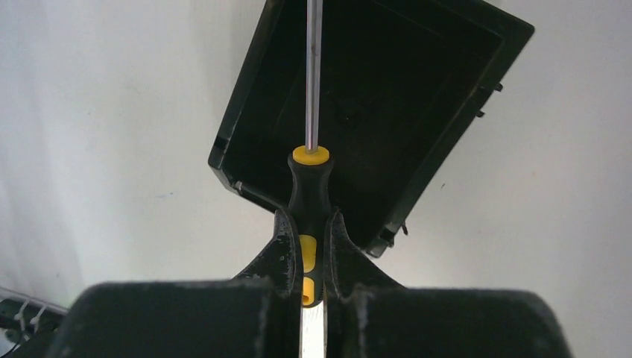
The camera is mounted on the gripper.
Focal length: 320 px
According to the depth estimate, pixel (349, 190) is 0.263 meters from the camera.
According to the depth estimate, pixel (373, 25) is 0.220 meters from the camera.
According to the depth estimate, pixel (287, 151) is 0.263 meters from the camera.
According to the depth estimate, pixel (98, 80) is 0.281 meters from the camera.
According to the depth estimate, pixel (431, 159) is 0.163 meters from the camera.
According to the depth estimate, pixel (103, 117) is 0.293 meters from the camera.
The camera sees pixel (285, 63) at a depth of 0.206 meters.
